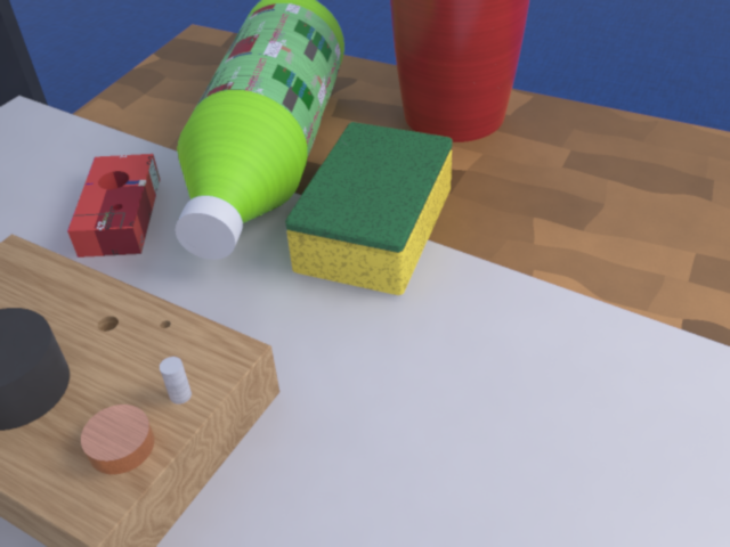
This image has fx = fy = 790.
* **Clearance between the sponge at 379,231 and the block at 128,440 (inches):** 2.6 in
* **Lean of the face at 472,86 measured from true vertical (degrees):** 6 deg
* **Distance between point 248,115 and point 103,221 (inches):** 3.8 in
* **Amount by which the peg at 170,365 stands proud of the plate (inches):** 0.7 in
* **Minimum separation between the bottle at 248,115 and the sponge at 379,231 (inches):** 0.4 in
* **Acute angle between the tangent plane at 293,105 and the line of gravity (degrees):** 38 deg
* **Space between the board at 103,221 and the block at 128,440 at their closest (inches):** 0.9 in
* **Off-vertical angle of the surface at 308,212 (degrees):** 90 deg
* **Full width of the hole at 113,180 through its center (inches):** 0.7 in
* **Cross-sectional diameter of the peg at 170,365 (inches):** 0.3 in
